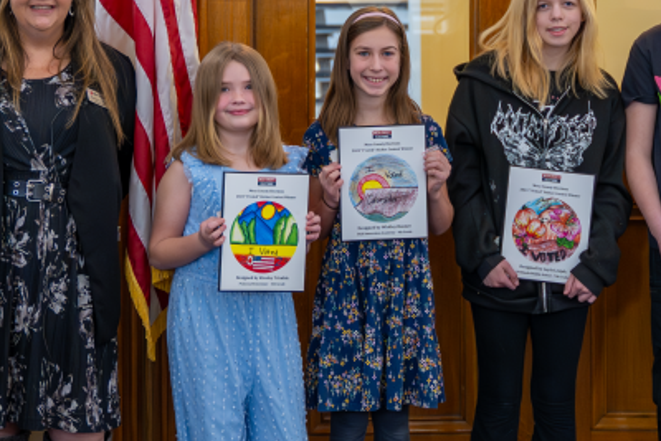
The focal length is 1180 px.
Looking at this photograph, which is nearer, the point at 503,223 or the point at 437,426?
the point at 503,223

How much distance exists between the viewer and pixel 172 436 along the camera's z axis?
3674 mm

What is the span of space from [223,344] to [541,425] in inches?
35.5

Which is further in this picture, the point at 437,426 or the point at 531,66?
the point at 437,426

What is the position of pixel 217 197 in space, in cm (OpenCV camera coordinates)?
(-29, -6, 310)

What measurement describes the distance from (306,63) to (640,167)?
1111 millimetres

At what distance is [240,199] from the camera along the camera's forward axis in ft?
9.80

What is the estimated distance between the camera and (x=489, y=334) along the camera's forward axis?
10.6 ft

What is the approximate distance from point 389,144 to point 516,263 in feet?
1.53

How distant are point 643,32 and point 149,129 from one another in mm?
1500

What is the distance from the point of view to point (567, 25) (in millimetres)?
3128

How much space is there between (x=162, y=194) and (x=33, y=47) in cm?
51

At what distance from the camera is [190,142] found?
316cm

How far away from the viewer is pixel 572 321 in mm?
3186

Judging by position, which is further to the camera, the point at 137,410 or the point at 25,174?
the point at 137,410

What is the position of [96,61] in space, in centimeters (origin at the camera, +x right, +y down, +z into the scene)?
(-60, -41, 311)

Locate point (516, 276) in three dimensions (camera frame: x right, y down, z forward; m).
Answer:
(0.49, 0.15, 3.12)

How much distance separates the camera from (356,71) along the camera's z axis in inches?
125

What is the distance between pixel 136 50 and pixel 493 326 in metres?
1.24

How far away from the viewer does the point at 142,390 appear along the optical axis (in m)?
3.59

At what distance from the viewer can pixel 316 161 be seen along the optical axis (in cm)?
327
